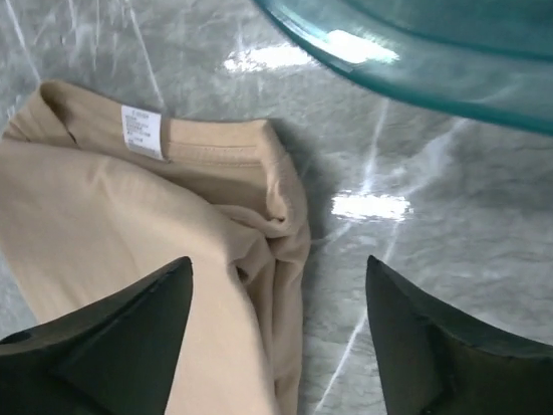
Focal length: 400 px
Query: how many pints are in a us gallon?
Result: there are 8 pints in a us gallon.
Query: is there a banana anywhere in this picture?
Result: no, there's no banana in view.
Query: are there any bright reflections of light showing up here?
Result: yes, there are a few bright white glare spots on the shiny grey surface.
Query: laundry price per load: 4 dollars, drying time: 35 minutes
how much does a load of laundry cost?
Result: 4 dollars
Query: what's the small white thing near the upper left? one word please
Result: tag
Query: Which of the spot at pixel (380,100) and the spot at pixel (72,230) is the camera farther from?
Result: The spot at pixel (72,230)
